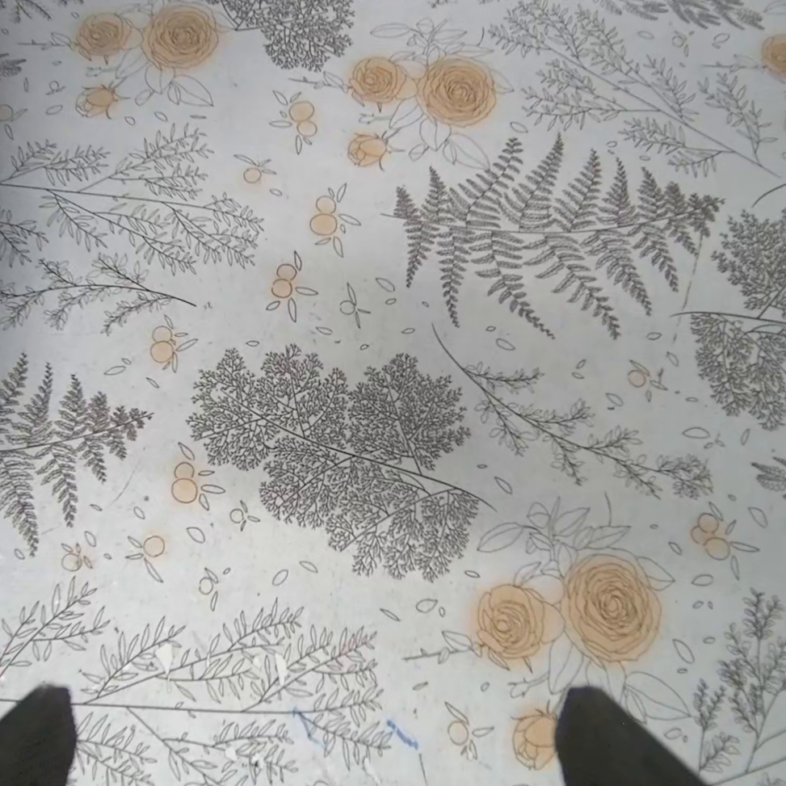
The cloth at [471, 361] lies to the gripper's right.
The cloth at [471, 361] lies ahead of the gripper tips, along the gripper axis, by 0.164 m.
